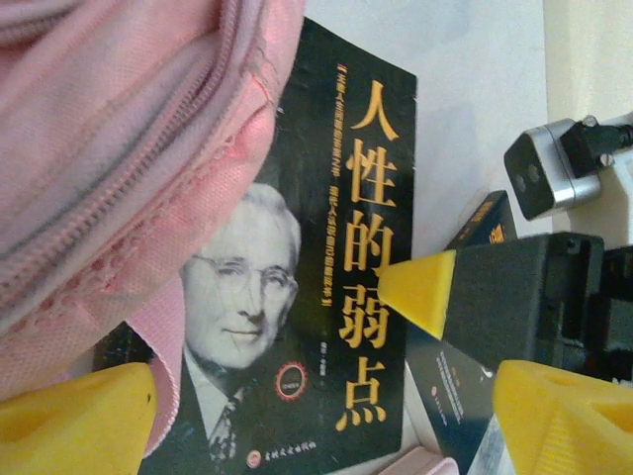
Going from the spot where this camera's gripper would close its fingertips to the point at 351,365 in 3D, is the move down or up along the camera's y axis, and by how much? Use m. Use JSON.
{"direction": "down", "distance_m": 0.028}

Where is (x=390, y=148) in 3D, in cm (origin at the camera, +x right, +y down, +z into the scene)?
(4.0, -4.8, 21.2)

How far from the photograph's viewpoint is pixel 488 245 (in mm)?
152

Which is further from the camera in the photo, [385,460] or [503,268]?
[385,460]

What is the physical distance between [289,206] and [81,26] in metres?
0.094

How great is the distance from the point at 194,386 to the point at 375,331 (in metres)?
0.096

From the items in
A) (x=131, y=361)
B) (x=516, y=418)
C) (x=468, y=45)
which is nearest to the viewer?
(x=516, y=418)

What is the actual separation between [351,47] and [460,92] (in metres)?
0.172

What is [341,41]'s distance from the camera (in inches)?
7.61

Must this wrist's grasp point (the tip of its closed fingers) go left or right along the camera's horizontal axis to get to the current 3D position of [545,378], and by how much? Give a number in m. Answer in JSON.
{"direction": "right", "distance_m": 0.045}

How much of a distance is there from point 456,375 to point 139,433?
0.250 metres

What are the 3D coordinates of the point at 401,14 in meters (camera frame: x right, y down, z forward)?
(0.059, -0.155, 0.269)

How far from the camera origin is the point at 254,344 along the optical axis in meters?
0.158

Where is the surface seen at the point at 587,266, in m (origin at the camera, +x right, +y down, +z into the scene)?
(0.102, 0.011, 0.145)

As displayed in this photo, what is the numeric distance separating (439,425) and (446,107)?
0.786 ft

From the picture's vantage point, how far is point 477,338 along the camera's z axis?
0.146 meters

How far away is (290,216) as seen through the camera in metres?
0.171

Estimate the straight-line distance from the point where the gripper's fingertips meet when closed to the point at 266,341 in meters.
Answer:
0.072

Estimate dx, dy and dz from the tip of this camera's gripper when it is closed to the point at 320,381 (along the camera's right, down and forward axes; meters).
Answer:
(0.000, 0.032, 0.085)

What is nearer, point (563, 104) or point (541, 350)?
point (541, 350)

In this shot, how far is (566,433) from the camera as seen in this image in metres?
0.068

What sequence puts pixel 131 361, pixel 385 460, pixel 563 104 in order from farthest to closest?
pixel 563 104 > pixel 385 460 > pixel 131 361

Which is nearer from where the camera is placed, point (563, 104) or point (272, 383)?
point (272, 383)

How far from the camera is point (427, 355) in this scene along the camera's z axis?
258 millimetres

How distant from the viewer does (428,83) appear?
0.293 metres

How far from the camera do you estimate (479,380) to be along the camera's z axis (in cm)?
31.0

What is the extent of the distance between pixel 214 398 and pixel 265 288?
46mm
